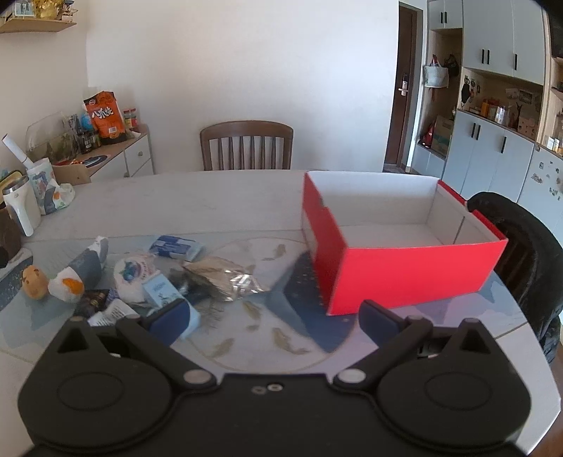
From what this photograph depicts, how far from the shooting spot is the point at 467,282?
0.312 m

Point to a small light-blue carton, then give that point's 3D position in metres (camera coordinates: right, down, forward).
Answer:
(165, 294), at (-0.127, 0.062, 0.277)

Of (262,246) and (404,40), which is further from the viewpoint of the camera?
(404,40)

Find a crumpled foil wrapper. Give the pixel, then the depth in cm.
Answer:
(229,278), 30.4 cm

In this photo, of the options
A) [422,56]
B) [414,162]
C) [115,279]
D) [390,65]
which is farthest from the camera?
[414,162]

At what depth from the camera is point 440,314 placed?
0.308 m

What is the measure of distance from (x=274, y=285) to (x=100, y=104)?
1131 mm

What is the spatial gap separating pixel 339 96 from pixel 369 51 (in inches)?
12.21

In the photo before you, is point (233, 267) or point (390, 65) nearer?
point (233, 267)

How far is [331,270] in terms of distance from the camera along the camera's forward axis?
0.300 m

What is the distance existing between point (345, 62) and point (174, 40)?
84.5 centimetres

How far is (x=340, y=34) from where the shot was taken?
956 millimetres

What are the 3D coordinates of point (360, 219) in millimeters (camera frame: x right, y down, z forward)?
(157, -39, 476)

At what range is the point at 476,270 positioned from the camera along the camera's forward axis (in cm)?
29.9

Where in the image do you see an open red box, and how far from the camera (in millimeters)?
[415, 274], 282 millimeters

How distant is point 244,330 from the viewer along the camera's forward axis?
296mm

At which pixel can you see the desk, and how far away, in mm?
(225, 197), 573 mm

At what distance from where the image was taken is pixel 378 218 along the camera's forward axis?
479 millimetres

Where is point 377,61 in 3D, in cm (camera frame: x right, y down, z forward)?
(51.6, -91.7, 104.2)

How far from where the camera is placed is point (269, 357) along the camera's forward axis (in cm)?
26.8

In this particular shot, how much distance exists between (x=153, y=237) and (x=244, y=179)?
294 millimetres
